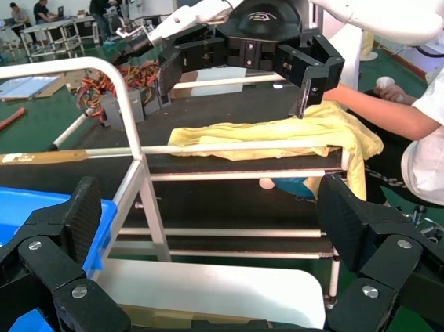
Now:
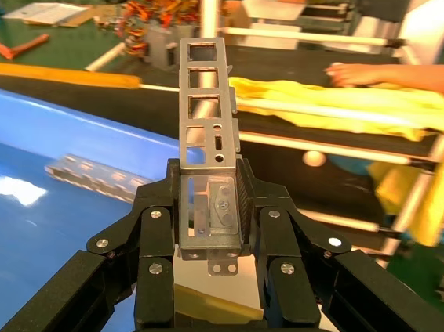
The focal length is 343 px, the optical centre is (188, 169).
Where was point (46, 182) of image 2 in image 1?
hidden
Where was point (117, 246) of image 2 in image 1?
on the gripper
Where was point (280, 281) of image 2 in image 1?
on the gripper
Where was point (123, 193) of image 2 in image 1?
hidden
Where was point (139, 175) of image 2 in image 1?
hidden
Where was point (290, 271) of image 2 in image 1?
on the gripper
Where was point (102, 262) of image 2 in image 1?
on the gripper
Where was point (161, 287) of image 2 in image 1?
on the gripper
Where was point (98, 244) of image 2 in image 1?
on the gripper
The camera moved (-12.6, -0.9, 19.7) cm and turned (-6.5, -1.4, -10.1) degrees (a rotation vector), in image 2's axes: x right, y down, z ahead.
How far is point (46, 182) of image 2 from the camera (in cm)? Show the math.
Match in image 1: hidden, so can't triangulate
Estimated depth ≈ 37.4 cm
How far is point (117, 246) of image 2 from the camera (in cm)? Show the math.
Match in image 1: it moves with the camera, so can't triangulate
Estimated depth ≈ 10.6 cm
